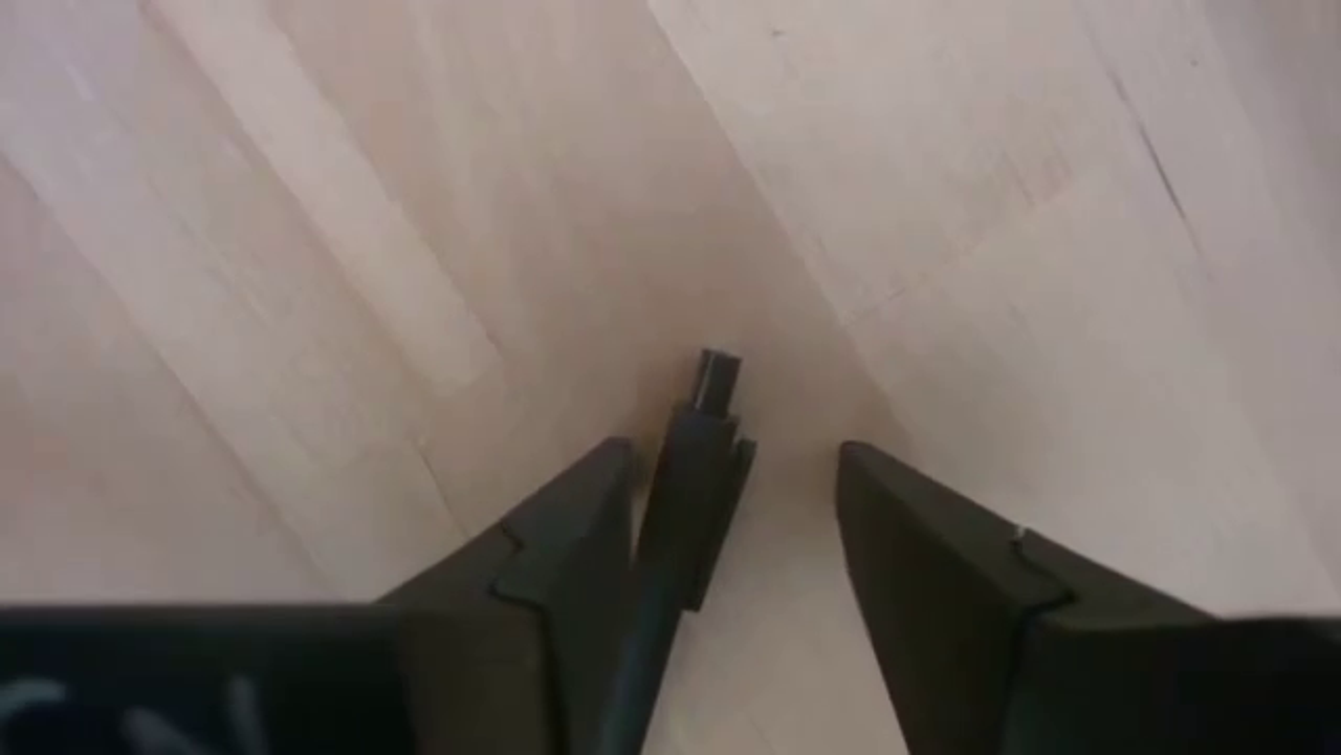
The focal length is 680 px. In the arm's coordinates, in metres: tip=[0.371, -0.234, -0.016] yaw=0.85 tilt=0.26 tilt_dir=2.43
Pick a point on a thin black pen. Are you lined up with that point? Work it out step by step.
Thin black pen: at (702, 454)
Going straight down, the gripper lands at: (734, 491)
Offset right in the picture ≈ -0.004 m
Offset up in the picture ≈ 0.008 m
Picture right, in the arm's axes = (cos(yaw), sin(yaw)) = (cos(0.85), sin(0.85)) = (0.660, 0.751)
Picture up, in the arm's axes = (-sin(yaw), cos(yaw)) = (-0.751, 0.660)
Move = offset right · picture right + offset up · picture up = -0.004 · (0.660, 0.751) + 0.008 · (-0.751, 0.660) = (-0.009, 0.002) m
New position = tip + move = (0.371, -0.234) + (-0.009, 0.002) = (0.362, -0.232) m
Distance to move = √((-0.009)² + 0.002²) = 0.009 m
Lined up (within 0.02 m)? 0.009 < 0.02, so yes
